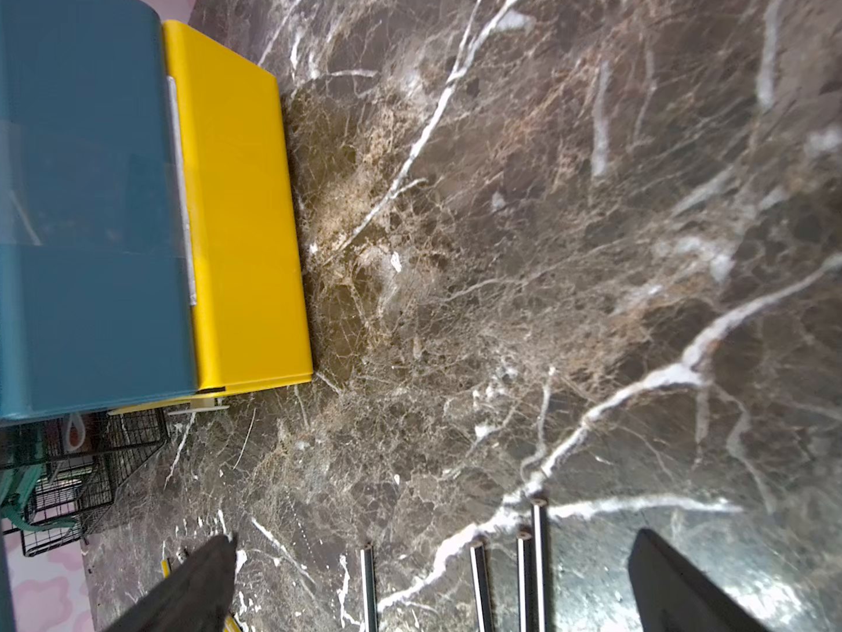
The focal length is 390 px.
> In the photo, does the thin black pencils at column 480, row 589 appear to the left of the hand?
no
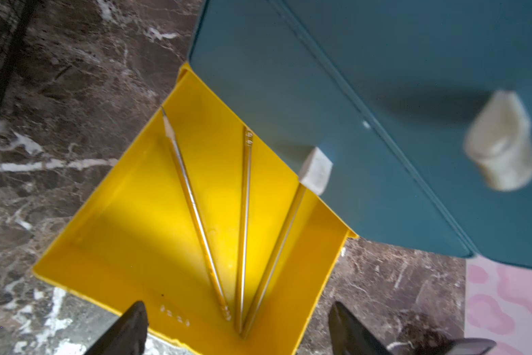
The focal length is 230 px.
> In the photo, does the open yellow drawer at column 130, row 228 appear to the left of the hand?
yes
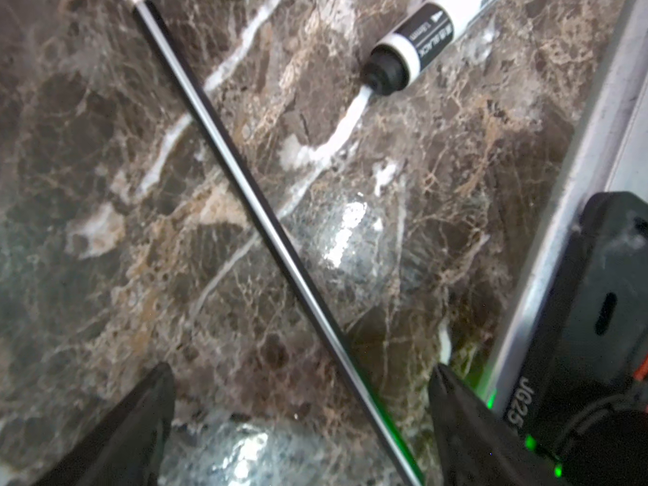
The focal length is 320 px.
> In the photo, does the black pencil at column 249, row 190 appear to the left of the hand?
yes
